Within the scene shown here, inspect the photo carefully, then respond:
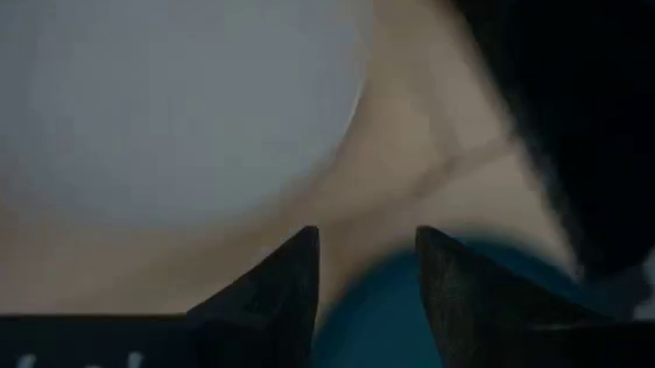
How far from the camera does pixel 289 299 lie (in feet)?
0.221

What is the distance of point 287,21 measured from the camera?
0.218 meters

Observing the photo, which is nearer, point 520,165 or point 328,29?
point 328,29

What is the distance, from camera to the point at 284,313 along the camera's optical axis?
0.065 meters

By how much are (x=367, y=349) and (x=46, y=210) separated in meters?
0.188

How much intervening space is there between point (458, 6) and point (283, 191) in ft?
0.701

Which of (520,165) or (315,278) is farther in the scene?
(520,165)

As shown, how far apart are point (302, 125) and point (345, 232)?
78 mm

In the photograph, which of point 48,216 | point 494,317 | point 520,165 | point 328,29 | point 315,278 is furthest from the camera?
point 520,165

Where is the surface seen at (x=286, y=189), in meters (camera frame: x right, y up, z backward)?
(-0.021, -0.003, -0.198)

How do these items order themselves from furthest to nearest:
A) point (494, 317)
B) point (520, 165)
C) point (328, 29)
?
point (520, 165)
point (328, 29)
point (494, 317)

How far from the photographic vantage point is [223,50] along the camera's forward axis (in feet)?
0.708

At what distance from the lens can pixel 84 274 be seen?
0.185 meters

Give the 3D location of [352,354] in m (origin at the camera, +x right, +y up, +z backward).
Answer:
(0.015, -0.103, -0.227)

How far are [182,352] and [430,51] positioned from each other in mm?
286

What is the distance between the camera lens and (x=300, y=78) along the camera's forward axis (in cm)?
21.1

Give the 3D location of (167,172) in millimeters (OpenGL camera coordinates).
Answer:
(-83, 6, -197)

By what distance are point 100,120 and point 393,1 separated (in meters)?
0.219

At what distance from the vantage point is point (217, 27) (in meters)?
0.219

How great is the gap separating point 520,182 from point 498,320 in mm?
233

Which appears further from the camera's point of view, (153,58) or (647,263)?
(647,263)

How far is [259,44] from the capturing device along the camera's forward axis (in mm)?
218

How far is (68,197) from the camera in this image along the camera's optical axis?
188mm
